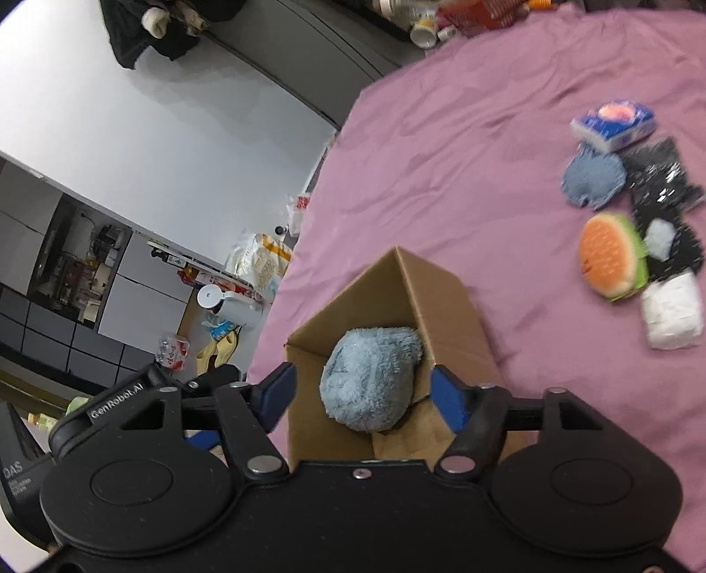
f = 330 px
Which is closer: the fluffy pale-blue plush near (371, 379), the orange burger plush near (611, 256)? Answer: the orange burger plush
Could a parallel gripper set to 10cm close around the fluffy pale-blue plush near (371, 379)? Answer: yes
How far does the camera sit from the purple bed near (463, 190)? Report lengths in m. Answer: about 0.330m
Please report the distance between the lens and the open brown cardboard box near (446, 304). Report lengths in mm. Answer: about 222mm
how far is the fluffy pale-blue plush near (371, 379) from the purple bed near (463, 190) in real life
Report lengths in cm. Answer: about 22.0cm
